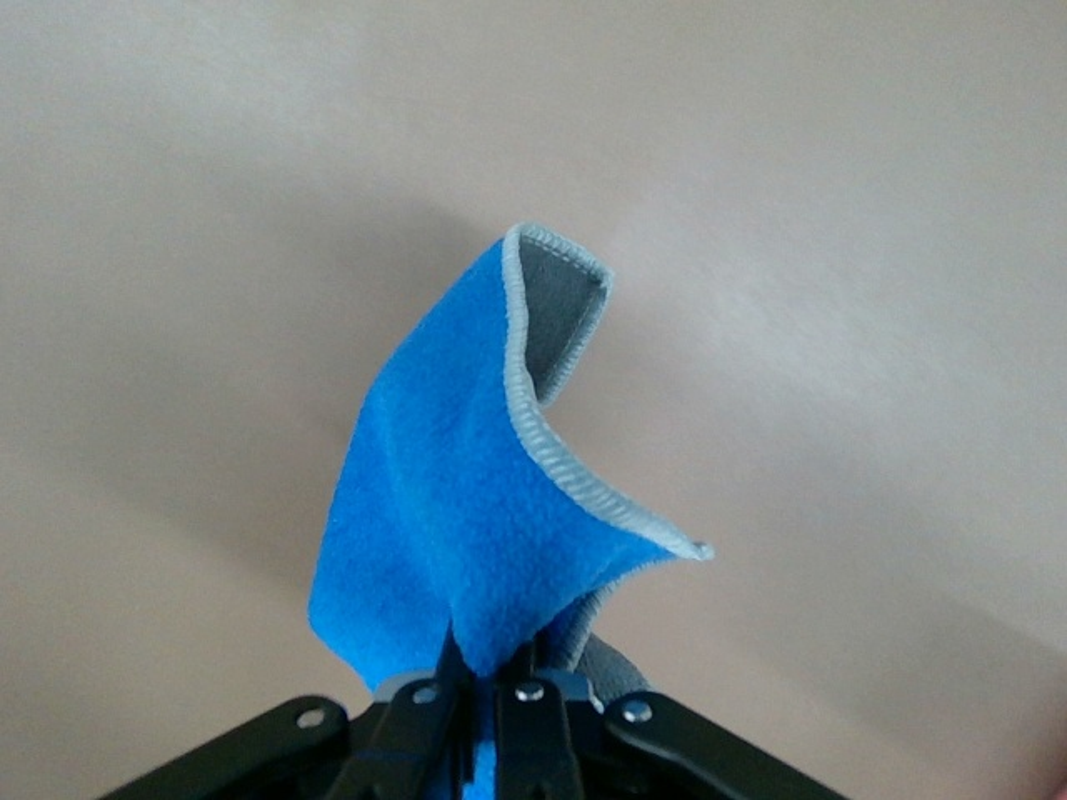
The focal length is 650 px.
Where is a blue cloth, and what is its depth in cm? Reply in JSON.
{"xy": [469, 520], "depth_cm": 15.1}
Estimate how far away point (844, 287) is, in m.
0.385
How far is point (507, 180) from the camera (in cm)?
40.7
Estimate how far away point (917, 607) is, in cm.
40.7
